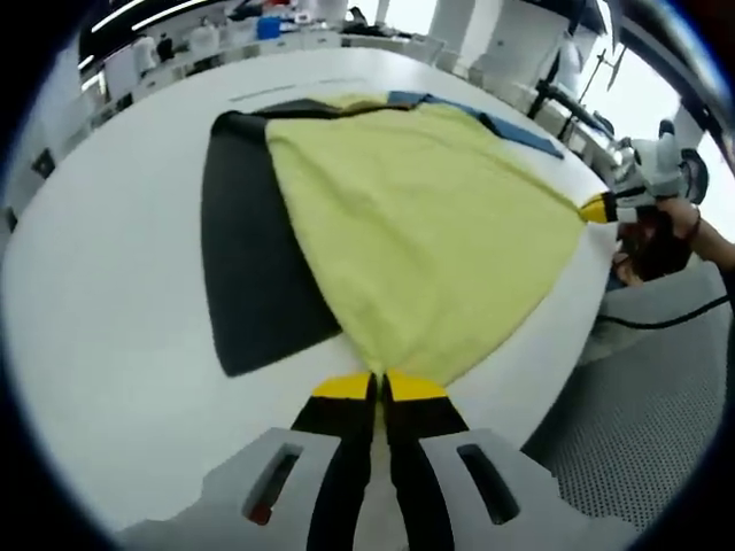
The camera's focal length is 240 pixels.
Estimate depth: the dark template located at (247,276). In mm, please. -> approx. 142 millimetres
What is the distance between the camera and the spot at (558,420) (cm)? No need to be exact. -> approx. 12 centimetres
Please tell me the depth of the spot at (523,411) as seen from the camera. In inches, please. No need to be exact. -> approx. 5 inches
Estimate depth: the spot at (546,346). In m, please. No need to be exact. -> approx. 0.15 metres
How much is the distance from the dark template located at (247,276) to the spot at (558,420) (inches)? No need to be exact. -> approx. 9 inches
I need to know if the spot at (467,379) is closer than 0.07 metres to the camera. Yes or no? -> no
